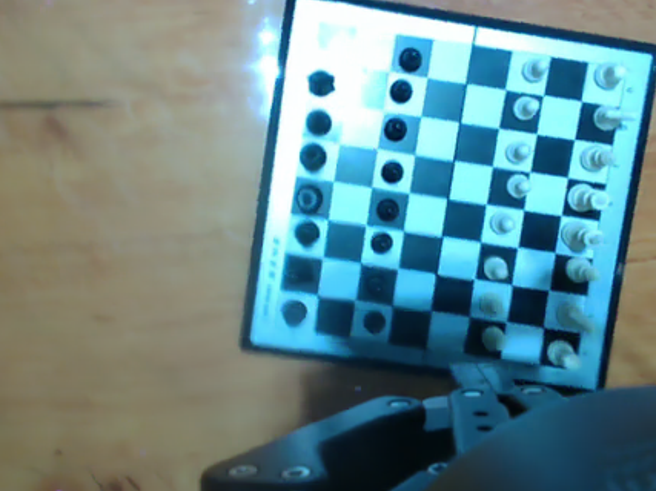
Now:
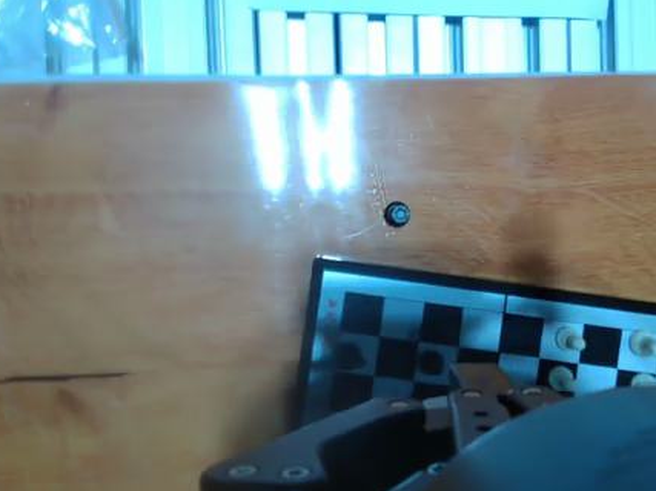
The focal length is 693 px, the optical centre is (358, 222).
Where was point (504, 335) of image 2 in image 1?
[473, 67]
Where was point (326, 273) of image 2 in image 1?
[300, 3]
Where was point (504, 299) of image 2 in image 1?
[474, 33]
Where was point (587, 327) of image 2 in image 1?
[554, 60]
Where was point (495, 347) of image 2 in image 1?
[464, 79]
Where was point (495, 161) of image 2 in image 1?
out of view
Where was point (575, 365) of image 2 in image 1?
[541, 98]
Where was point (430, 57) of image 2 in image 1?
out of view
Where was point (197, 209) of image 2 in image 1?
out of view
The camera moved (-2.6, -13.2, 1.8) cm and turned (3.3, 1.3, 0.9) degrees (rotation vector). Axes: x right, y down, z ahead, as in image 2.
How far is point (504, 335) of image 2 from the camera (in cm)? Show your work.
Match in image 1: (473, 67)
Lens distortion: small
Corrected for the turn = (473, 67) rotated by (-3.3, -1.3, -0.9) degrees = (454, 107)
Disparity in y = 107 - 335 = -228 px
Pixels from centre = 107 - 222 = -115 px
Depth = (focal length * move down - pixels from centre * move ahead) / disparity = (693 * (-13.2) - (-115) * 1.8) / (-228) = (-9147.6 - (-207)) / (-228) = -8940.6 / (-228) = 39.2 cm
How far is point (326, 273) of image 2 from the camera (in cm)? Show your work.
Match in image 1: (300, 3)
Lens distortion: small
Corrected for the turn = (300, 3) rotated by (-3.3, -1.3, -0.9) degrees = (282, 47)
Disparity in y = 47 - 273 = -226 px
Pixels from centre = 47 - 222 = -175 px
Depth = (focal length * move down - pixels from centre * move ahead) / disparity = (693 * (-13.2) - (-175) * 1.8) / (-226) = (-9147.6 - (-315)) / (-226) = -8832.6 / (-226) = 39.1 cm
